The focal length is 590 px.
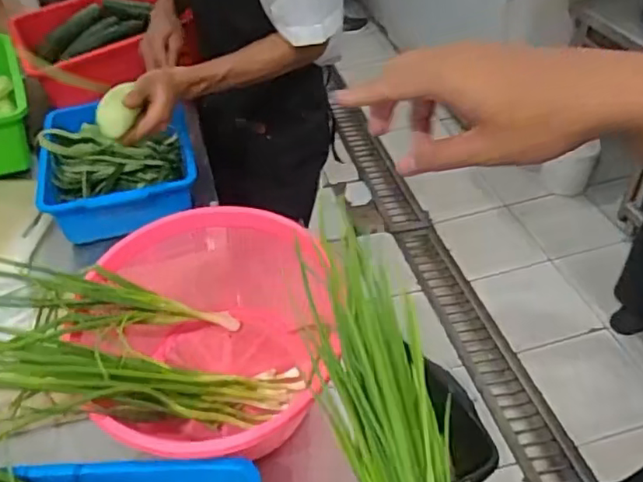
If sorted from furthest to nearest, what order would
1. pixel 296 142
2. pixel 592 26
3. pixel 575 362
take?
pixel 592 26 → pixel 575 362 → pixel 296 142

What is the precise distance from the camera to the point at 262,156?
113.4cm

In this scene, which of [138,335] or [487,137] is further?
[138,335]

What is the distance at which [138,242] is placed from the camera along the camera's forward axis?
2.155 ft

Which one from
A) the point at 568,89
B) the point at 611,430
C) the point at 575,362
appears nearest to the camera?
the point at 568,89

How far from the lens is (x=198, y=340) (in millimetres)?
730

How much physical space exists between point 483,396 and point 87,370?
55.20 inches

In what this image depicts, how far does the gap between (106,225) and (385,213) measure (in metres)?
1.455

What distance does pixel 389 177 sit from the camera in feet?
7.316

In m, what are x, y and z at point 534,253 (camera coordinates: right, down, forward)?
(0.716, 0.041, 2.030)

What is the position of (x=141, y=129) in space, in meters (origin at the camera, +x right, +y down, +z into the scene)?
(-0.233, -0.144, 0.747)

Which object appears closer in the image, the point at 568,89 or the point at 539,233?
the point at 568,89

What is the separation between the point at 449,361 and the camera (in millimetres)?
1778

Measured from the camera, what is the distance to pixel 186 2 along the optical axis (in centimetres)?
103.7

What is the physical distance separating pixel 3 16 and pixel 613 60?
1.377 m

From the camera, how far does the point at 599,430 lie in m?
1.617

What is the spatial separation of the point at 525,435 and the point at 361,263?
1.374 metres

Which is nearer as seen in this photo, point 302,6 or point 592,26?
point 302,6

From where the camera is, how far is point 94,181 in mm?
959

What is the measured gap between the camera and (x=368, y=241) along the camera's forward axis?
2.096 meters

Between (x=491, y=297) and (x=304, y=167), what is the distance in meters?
1.028

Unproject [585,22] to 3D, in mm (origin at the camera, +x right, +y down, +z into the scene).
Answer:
(898, -747, 2030)

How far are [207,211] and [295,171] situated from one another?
1.669ft
